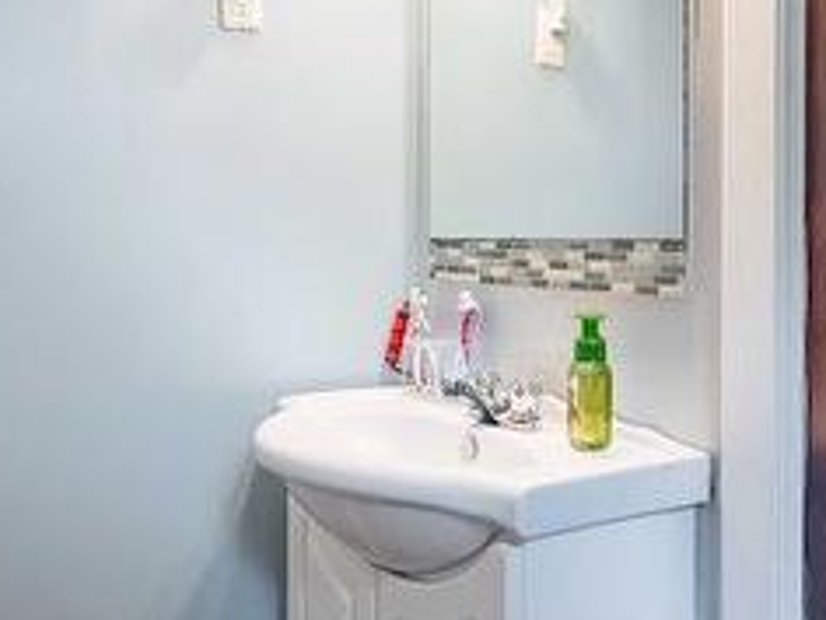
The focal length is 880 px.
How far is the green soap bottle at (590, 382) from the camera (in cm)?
114.6
